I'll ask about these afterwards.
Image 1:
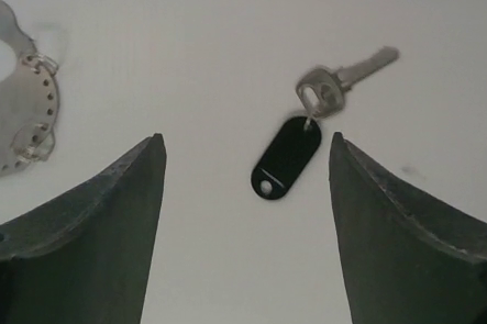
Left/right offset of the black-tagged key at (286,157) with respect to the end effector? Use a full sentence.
Lining my fingers up with the black-tagged key at (286,157) takes a sideways move of 0.8 in right.
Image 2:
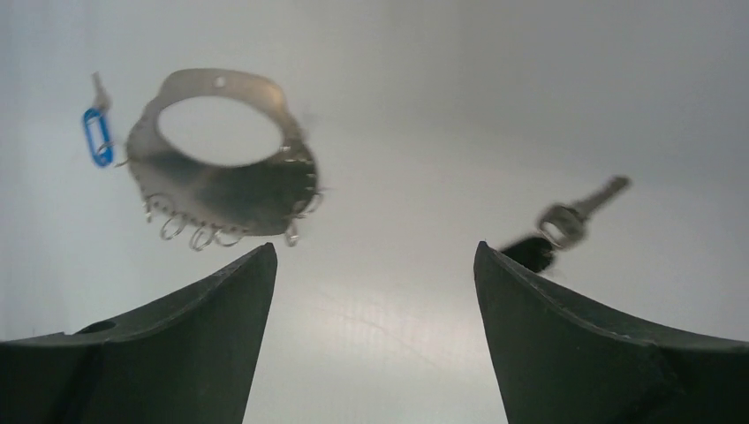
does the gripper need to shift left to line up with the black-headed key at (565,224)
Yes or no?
No.
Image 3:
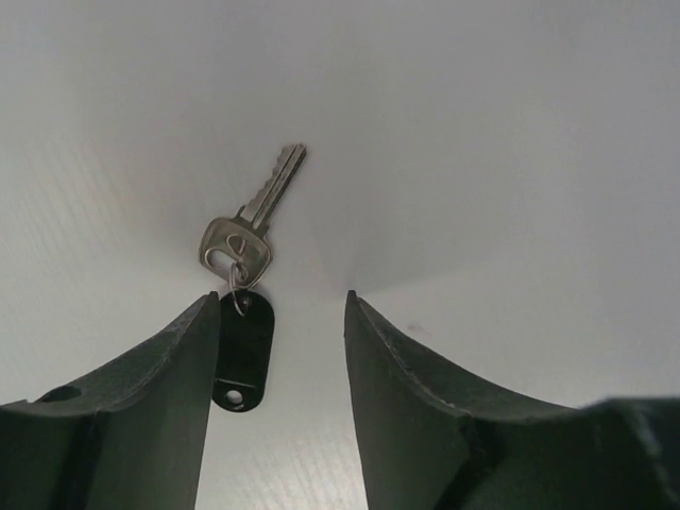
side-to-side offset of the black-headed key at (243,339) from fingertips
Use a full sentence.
With respect to the gripper tips, the lateral displacement of the black-headed key at (243,339) is 0.5 in left.
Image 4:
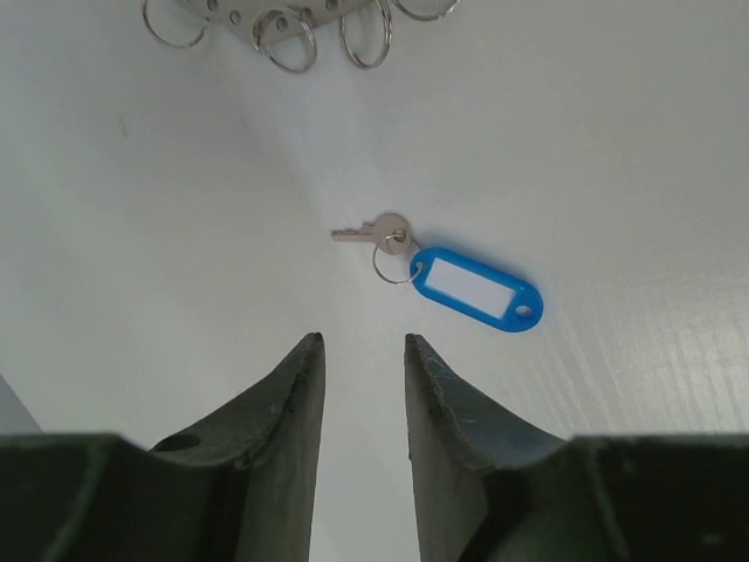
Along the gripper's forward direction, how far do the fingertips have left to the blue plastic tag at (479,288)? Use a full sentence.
Along where the gripper points, the separation between its tips and the blue plastic tag at (479,288) is 1.2 in.
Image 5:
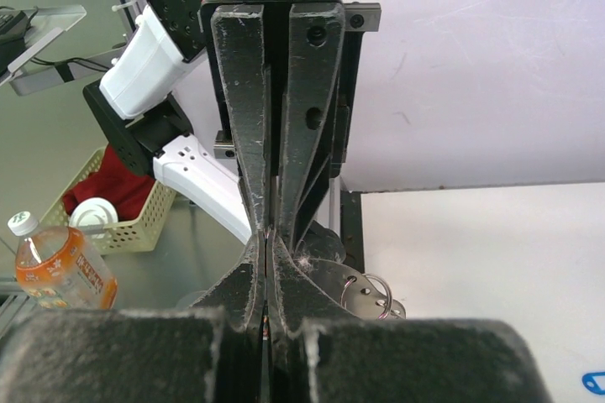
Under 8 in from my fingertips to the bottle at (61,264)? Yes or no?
No.
